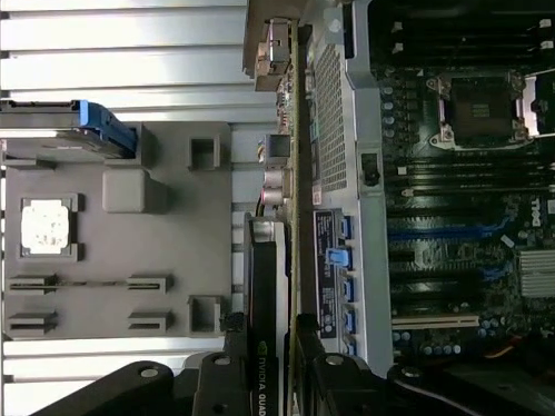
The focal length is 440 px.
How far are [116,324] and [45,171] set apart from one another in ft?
0.535

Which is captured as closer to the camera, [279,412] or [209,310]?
[279,412]

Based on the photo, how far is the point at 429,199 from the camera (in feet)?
1.402

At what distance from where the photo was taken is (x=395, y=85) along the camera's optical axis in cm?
42.6

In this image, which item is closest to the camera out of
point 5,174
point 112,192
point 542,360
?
point 112,192

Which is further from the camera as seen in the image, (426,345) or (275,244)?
(426,345)

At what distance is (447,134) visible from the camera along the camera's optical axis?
42.7 cm

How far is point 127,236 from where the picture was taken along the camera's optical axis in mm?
417

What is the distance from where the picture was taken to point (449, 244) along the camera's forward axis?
43.0cm

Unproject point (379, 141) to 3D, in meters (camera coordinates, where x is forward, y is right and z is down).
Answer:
(0.271, 0.062, -0.041)

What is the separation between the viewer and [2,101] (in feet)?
0.865

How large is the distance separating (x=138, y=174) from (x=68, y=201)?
6.27 inches

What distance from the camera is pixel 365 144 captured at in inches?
10.63

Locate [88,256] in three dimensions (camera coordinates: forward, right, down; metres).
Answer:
(0.412, -0.183, 0.047)

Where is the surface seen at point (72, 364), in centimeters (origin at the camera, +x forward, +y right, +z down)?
(41.9, -20.1, 15.4)

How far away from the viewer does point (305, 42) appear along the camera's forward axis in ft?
1.362

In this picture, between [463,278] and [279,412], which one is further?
[463,278]

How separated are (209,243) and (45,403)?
0.226 meters

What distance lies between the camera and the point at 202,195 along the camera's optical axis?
0.425m

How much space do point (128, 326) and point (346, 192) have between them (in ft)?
0.799

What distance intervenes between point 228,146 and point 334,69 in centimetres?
14.8

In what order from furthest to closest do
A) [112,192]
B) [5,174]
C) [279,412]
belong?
[5,174] > [112,192] > [279,412]

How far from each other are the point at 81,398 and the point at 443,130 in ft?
1.341
